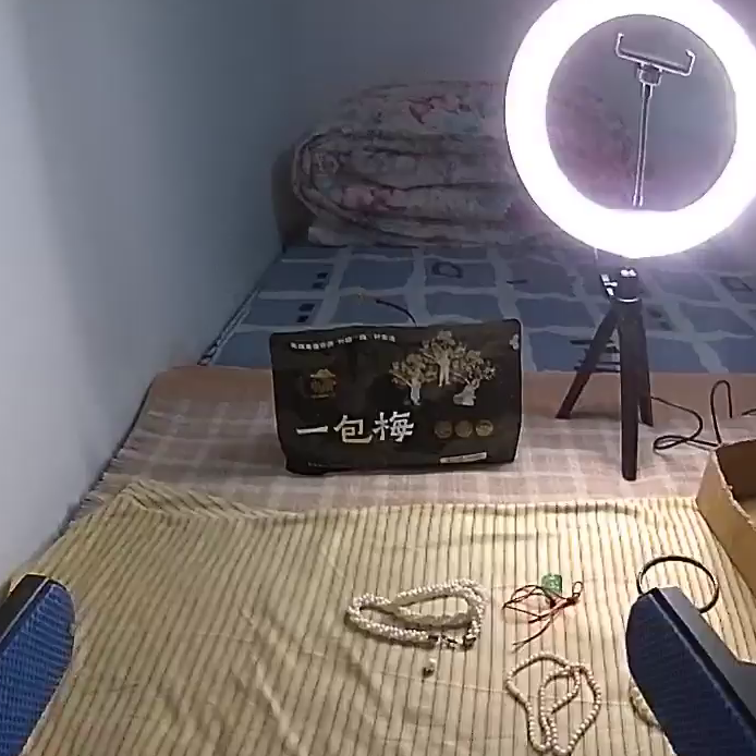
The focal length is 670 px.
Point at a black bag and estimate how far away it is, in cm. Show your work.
Pixel: (362, 399)
Opposite edges: (275, 403), (521, 391)
Span in the image = √((521 − 275)² + (403 − 391)²) = 246 px
Actual span ≈ 23.6 cm
Depth = focal length × actual span ÷ span in the image = 670 × 23.6 ÷ 246 = 64.3 cm
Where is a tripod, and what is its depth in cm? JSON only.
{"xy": [622, 285], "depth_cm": 60.8}
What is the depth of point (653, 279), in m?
1.180
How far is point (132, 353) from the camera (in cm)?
76.1
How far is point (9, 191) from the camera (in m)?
0.510
